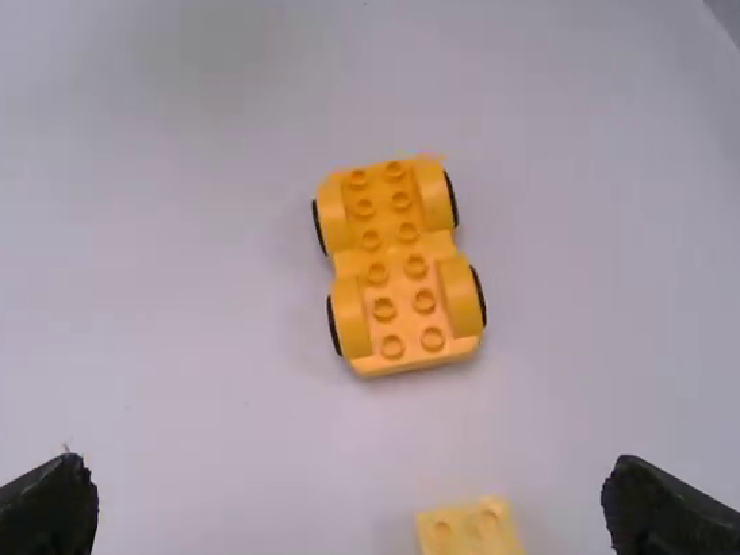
(1) Does the orange-yellow block located at [406, 306] surpass 70 mm in width?
Solution: no
(2) What's the z-distance of the orange-yellow block located at [406, 306] from the camera? Tell me briefly.
Solution: 211 mm or so.
